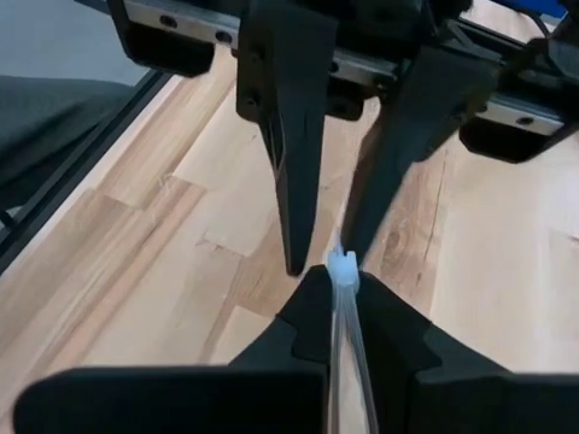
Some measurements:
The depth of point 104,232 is 27 centimeters.
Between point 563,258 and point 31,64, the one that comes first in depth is point 563,258.
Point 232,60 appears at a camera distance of 38 centimeters.
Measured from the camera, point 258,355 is 6 centimeters away.
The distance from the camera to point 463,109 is 13 centimeters.
